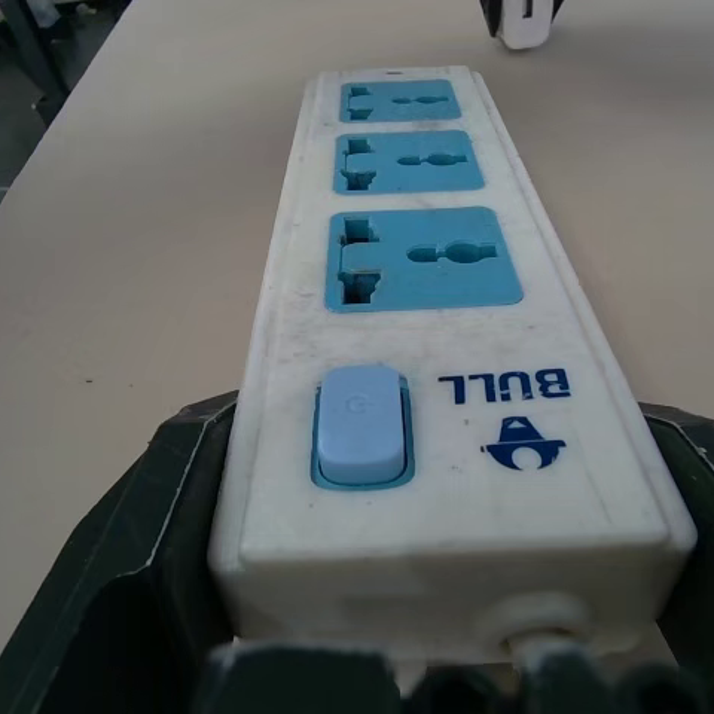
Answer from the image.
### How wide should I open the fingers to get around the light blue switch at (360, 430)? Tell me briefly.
For the light blue switch at (360, 430), the width is 0.4 inches.

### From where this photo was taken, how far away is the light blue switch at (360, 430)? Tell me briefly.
The distance from the camera to the light blue switch at (360, 430) is 2.8 inches.

